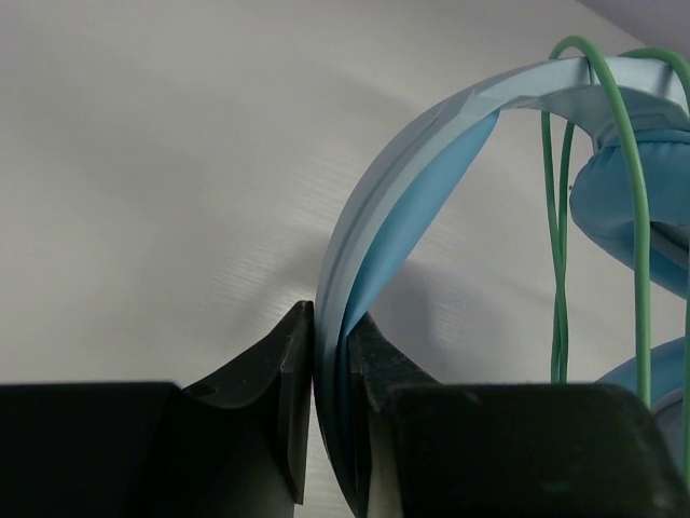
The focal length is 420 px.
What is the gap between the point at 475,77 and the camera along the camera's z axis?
355 millimetres

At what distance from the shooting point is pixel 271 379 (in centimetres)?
8.1

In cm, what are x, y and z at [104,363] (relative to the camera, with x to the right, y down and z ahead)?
(-12.1, 4.8, 20.7)

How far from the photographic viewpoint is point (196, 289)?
0.758 ft

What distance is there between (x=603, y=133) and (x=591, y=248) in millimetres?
253

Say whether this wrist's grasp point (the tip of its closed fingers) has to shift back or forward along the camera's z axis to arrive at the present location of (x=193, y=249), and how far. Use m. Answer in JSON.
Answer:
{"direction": "forward", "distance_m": 0.086}

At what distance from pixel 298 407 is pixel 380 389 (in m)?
0.030

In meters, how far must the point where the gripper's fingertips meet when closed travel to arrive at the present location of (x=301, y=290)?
0.106

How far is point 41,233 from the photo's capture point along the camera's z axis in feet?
0.689

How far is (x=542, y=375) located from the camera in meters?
0.304

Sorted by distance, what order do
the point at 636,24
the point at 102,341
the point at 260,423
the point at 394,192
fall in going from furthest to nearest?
the point at 636,24 → the point at 102,341 → the point at 394,192 → the point at 260,423

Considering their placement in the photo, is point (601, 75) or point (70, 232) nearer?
point (601, 75)

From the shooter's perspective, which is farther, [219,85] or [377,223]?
[219,85]

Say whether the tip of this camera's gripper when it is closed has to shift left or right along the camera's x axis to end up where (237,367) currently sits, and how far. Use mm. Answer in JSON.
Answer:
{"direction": "left", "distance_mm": 17}

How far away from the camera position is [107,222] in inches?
8.76

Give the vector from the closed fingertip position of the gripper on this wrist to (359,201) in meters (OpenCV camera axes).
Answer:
(0.009, -0.035, -0.028)

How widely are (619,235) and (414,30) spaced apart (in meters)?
0.262

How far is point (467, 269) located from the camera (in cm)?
30.2

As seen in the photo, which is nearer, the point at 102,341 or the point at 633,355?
the point at 102,341

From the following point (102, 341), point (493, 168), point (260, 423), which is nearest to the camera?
point (260, 423)

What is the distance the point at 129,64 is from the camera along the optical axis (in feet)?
0.813

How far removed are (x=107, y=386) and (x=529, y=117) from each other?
1.322ft

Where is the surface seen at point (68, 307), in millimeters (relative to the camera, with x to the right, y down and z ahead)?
(-138, 21, 207)

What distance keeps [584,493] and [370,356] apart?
6.7cm

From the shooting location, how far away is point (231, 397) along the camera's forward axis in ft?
0.227

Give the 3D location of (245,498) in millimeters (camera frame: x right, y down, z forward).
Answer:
(-15, 34, 61)

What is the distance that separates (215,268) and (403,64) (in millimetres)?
218
